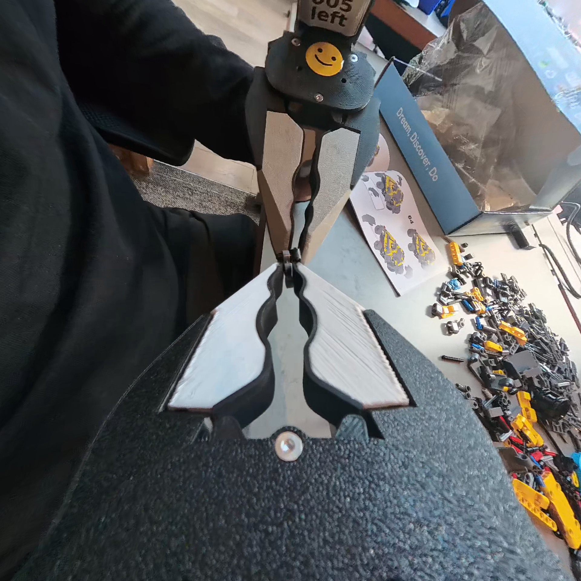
The spot at (x=402, y=205) or the spot at (x=176, y=257), which one's closer? Return JSON.

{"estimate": "spot at (x=176, y=257)"}

The spot at (x=449, y=174) or the spot at (x=313, y=93), which one's closer? Return JSON.

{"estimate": "spot at (x=313, y=93)"}

The spot at (x=308, y=118) or the spot at (x=231, y=49), which one's closer? Return JSON.

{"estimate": "spot at (x=308, y=118)"}

Find the distance between the spot at (x=107, y=221) and the camera. Measure in mm. Return JSON.

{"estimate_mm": 135}

